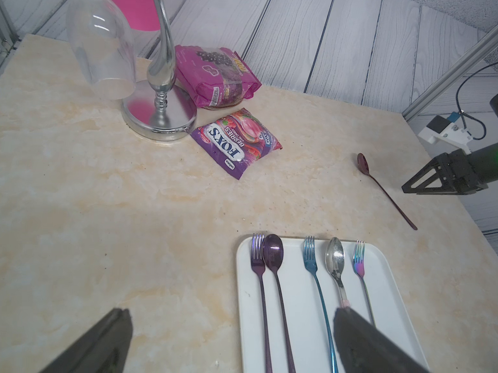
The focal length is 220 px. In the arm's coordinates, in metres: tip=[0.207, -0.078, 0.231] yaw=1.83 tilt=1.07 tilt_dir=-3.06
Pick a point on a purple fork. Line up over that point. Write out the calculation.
Purple fork: pixel (257, 265)
Where the gripper would land: (172, 326)
Offset right in the image ≈ 0.119 m
Offset up in the image ≈ 0.075 m
Image right, in the arm's axes = (cos(yaw), sin(yaw)) = (cos(1.83), sin(1.83)) = (-0.256, 0.967)
Image up, in the arm's axes = (-sin(yaw), cos(yaw)) = (-0.967, -0.256)
Move = offset right × image right + offset up × image up = 0.119 × (-0.256, 0.967) + 0.075 × (-0.967, -0.256) = (-0.103, 0.096) m
Target = tip + move = (0.207, -0.078) + (-0.103, 0.096) = (0.104, 0.018) m
Length of the move = √((-0.103)² + 0.096²) = 0.141 m
Already lined up (within 0.02 m)? 0.141 ≥ 0.02, so no
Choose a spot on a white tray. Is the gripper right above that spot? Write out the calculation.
White tray: pixel (300, 293)
Where the gripper would land: (172, 326)
Offset right in the image ≈ 0.191 m
Offset up in the image ≈ 0.041 m
Image right, in the arm's axes = (cos(yaw), sin(yaw)) = (cos(1.83), sin(1.83)) = (-0.256, 0.967)
Image up, in the arm's axes = (-sin(yaw), cos(yaw)) = (-0.967, -0.256)
Move = offset right × image right + offset up × image up = 0.191 × (-0.256, 0.967) + 0.041 × (-0.967, -0.256) = (-0.089, 0.174) m
Target = tip + move = (0.207, -0.078) + (-0.089, 0.174) = (0.118, 0.096) m
Length of the move = √((-0.089)² + 0.174²) = 0.195 m
Lined up (within 0.02 m)? 0.195 ≥ 0.02, so no
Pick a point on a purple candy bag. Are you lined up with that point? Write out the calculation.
Purple candy bag: pixel (219, 81)
Where the gripper would land: (172, 326)
Offset right in the image ≈ 0.037 m
Offset up in the image ≈ 0.383 m
Image right, in the arm's axes = (cos(yaw), sin(yaw)) = (cos(1.83), sin(1.83)) = (-0.256, 0.967)
Image up, in the arm's axes = (-sin(yaw), cos(yaw)) = (-0.967, -0.256)
Move = offset right × image right + offset up × image up = 0.037 × (-0.256, 0.967) + 0.383 × (-0.967, -0.256) = (-0.380, -0.062) m
Target = tip + move = (0.207, -0.078) + (-0.380, -0.062) = (-0.173, -0.140) m
Length of the move = √((-0.380)² + (-0.062)²) = 0.385 m
Lined up (within 0.02 m)? 0.385 ≥ 0.02, so no
